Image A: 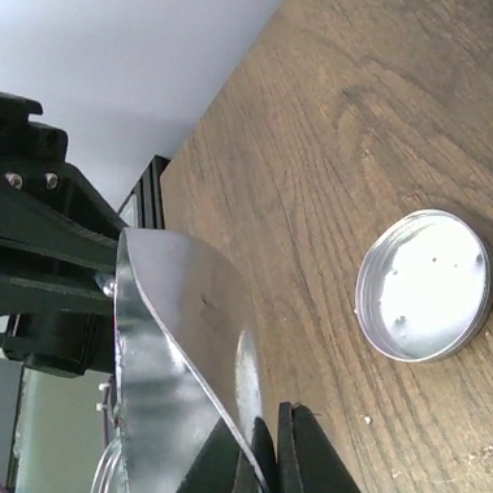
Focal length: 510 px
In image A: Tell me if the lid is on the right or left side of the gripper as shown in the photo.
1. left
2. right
2. right
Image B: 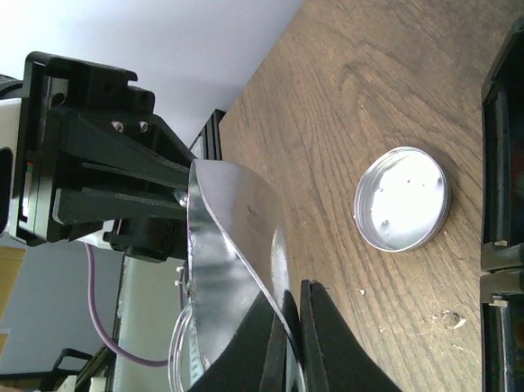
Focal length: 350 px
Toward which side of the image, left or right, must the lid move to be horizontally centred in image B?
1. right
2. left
2. left
